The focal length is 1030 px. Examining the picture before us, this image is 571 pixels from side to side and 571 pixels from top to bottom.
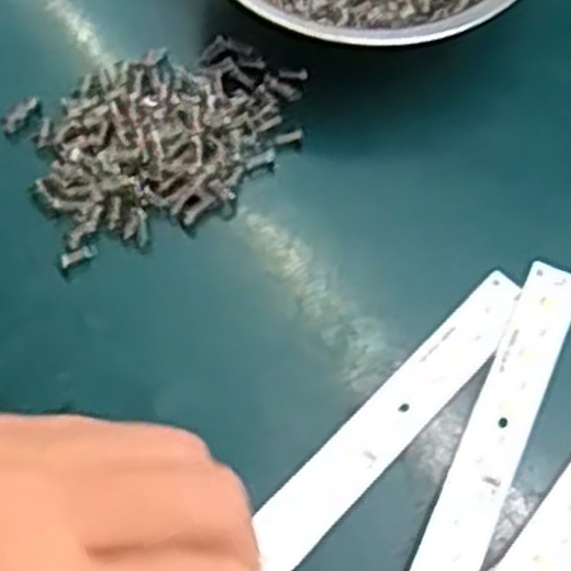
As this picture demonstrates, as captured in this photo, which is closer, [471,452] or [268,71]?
[471,452]

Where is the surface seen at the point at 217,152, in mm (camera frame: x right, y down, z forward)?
(-24, -46, 353)

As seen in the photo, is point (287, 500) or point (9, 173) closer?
point (287, 500)

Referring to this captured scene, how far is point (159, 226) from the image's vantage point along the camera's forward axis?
34.9 cm

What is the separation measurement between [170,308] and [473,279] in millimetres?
100

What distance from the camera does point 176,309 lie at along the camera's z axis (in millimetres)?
338

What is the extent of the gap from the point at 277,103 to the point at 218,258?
6.5 cm

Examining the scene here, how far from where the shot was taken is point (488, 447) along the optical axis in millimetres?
314

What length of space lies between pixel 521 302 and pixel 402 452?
2.60 inches

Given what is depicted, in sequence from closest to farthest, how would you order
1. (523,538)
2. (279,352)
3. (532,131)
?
1. (523,538)
2. (279,352)
3. (532,131)

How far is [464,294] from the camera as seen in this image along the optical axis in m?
0.340

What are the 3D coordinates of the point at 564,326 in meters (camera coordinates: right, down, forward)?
(0.089, 0.013, 0.337)

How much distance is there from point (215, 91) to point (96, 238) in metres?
0.070

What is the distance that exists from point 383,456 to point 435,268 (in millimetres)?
68

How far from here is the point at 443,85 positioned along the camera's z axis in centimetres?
37.2

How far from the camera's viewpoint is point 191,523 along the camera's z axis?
0.216m

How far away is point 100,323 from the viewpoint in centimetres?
33.8

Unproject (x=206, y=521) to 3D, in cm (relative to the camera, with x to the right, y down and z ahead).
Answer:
(-1.7, 5.0, 21.7)

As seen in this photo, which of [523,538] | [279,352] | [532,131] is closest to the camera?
[523,538]

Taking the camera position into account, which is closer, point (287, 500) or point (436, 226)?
point (287, 500)

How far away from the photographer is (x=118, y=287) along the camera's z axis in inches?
13.50

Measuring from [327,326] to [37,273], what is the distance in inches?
3.90

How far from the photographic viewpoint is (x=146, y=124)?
1.171ft
